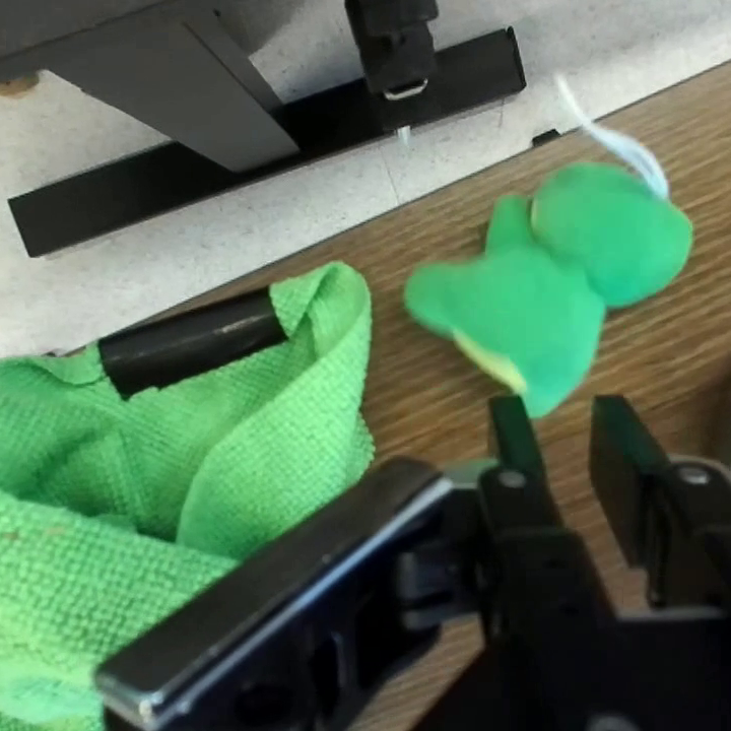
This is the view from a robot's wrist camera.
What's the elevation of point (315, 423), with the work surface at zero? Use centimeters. 2.5 cm.
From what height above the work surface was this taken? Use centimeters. 21.2 cm.
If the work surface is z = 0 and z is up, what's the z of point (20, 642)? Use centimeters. 6.5 cm.
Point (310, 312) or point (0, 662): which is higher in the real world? Point (0, 662).
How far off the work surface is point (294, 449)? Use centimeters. 2.5 cm.
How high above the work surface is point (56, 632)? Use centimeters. 6.8 cm.
